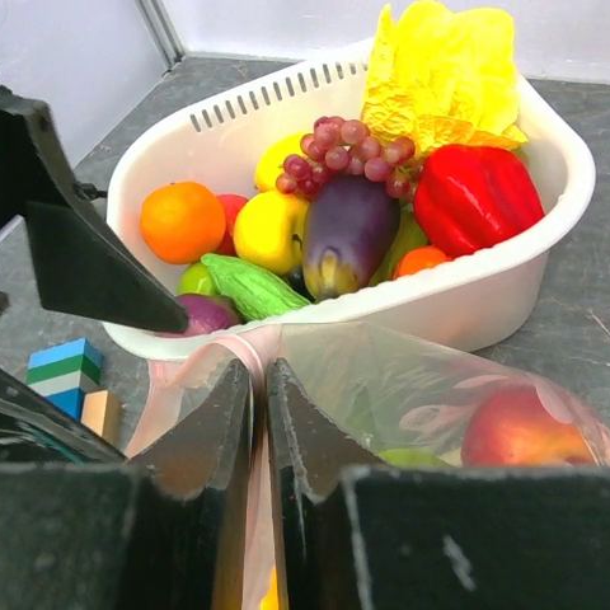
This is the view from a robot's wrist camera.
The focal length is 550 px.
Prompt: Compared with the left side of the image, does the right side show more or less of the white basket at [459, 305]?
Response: more

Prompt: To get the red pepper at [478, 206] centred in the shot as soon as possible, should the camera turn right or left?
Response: right

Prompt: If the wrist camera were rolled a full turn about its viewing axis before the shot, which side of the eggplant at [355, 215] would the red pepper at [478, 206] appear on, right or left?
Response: right

